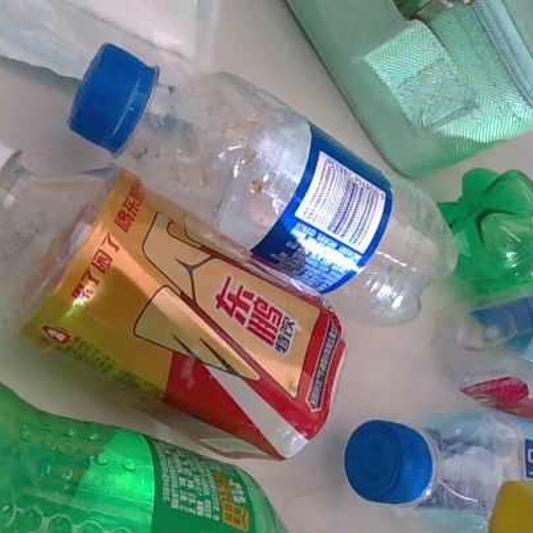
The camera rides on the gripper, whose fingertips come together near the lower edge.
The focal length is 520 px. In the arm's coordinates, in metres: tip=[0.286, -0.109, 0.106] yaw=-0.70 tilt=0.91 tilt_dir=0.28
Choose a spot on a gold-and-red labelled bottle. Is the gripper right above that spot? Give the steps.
Gold-and-red labelled bottle: pixel (180, 332)
Spot straight below the gripper: (144, 499)
Error right in the image ≈ 0.010 m
Error up in the image ≈ 0.041 m
Image right, in the arm's axes = (cos(yaw), sin(yaw)) = (cos(-0.70), sin(-0.70)) = (0.765, -0.644)
Image up, in the arm's axes = (-sin(yaw), cos(yaw)) = (0.644, 0.765)
Move = error right * image right + error up * image up = 0.010 * (0.765, -0.644) + 0.041 * (0.644, 0.765) = (0.034, 0.025) m
Target = tip + move = (0.286, -0.109) + (0.034, 0.025) = (0.320, -0.084) m
Length of the move = sqrt(0.034^2 + 0.025^2) = 0.042 m
Lined up (within 0.02 m)? 0.042 >= 0.02, so no
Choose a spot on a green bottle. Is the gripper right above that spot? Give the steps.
Green bottle: pixel (127, 531)
Spot straight below the gripper: (144, 499)
Error right in the image ≈ -0.004 m
Error up in the image ≈ -0.006 m
Image right, in the arm's axes = (cos(yaw), sin(yaw)) = (cos(-0.70), sin(-0.70)) = (0.765, -0.644)
Image up, in the arm's axes = (-sin(yaw), cos(yaw)) = (0.644, 0.765)
Move = error right * image right + error up * image up = -0.004 * (0.765, -0.644) + (-0.006) * (0.644, 0.765) = (-0.007, -0.002) m
Target = tip + move = (0.286, -0.109) + (-0.007, -0.002) = (0.279, -0.111) m
Length of the move = sqrt((-0.007)^2 + (-0.002)^2) = 0.007 m
Lined up (within 0.02 m)? 0.007 < 0.02, so yes
